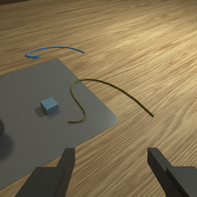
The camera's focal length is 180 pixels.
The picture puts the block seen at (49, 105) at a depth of 42.1 cm.
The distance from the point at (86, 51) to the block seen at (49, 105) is 28.6 cm.
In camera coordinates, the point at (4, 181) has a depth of 31.3 cm.
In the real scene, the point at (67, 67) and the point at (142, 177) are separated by 37.6 cm, point to point.
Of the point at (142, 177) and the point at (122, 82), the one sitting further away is the point at (122, 82).
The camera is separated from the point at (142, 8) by 97.6 cm.
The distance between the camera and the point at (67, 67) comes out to 56.2 cm.
